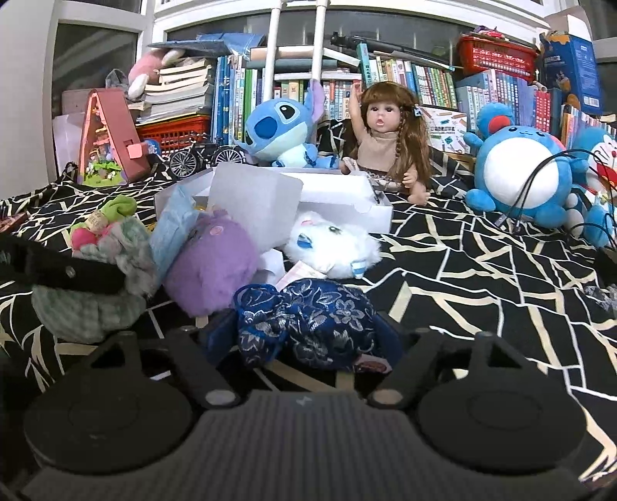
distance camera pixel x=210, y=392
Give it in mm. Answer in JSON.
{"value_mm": 63}
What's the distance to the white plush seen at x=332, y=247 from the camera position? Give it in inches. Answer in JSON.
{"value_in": 9.0}
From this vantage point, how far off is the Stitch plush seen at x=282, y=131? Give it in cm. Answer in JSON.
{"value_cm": 51.6}
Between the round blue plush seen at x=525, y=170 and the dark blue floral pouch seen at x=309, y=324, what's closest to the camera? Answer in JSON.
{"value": "dark blue floral pouch"}
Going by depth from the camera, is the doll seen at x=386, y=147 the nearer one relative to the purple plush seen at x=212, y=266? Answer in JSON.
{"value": false}
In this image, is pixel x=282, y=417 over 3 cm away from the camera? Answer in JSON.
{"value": true}
